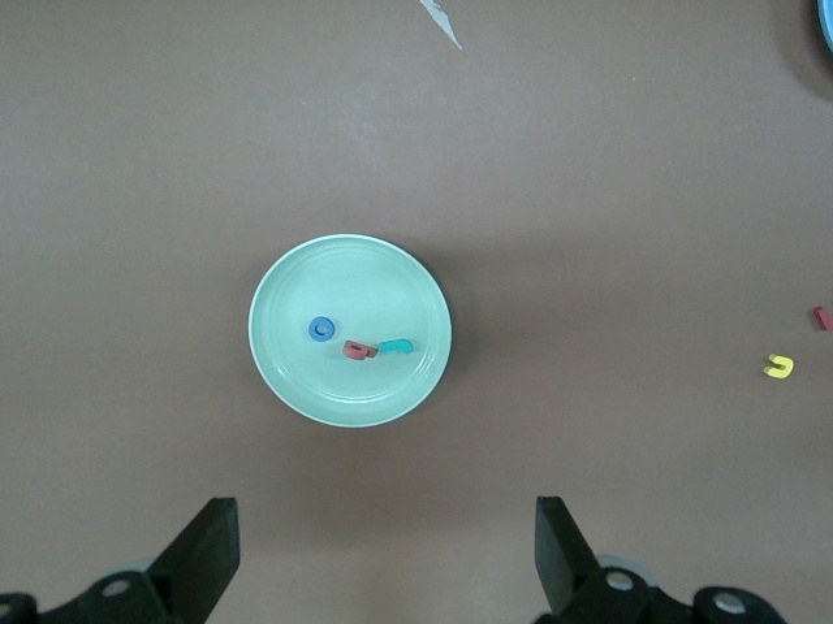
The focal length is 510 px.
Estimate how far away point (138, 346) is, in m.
0.522
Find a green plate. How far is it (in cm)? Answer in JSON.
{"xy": [357, 280], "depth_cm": 50.1}
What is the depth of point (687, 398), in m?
0.542
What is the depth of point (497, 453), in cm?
55.8
